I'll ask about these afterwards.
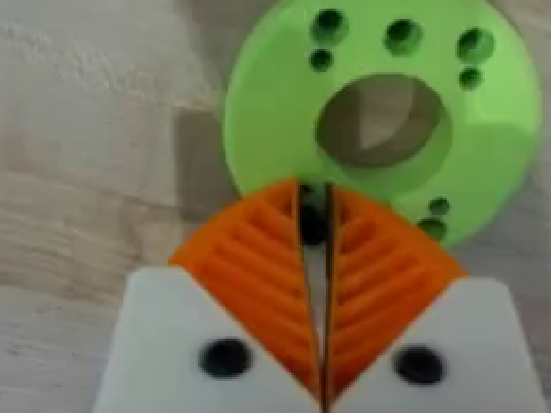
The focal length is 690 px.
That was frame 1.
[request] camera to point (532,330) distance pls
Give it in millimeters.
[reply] 250mm or so.
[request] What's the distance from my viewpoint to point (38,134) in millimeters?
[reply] 211mm, roughly.
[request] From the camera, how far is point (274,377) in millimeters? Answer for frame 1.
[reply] Around 108mm.
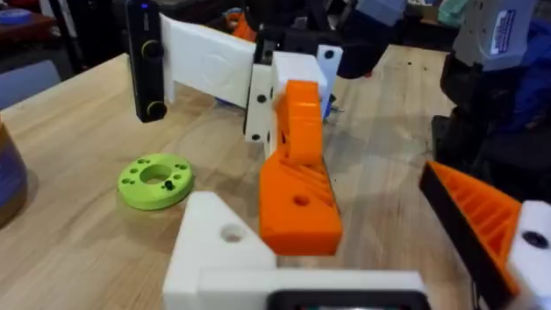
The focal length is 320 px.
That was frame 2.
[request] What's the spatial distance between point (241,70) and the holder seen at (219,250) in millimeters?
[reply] roughly 207mm
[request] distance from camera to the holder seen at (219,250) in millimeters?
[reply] Roughly 96mm from the viewpoint.
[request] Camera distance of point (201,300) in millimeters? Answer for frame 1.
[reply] Looks like 124mm.
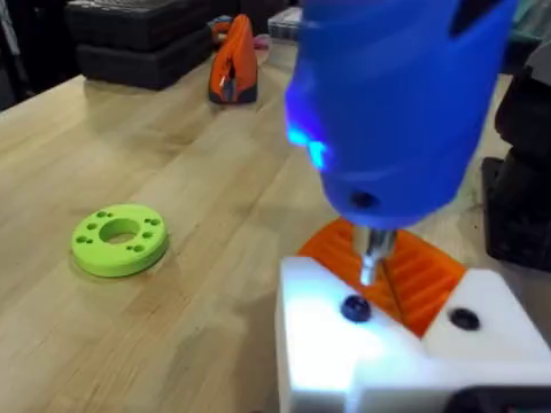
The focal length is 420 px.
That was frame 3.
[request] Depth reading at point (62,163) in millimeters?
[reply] Close to 526mm.
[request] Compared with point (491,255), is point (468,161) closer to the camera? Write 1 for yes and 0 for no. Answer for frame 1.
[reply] 1
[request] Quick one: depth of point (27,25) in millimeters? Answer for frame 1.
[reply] The depth is 194mm.
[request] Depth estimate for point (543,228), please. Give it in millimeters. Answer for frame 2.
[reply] Somewhere near 139mm.
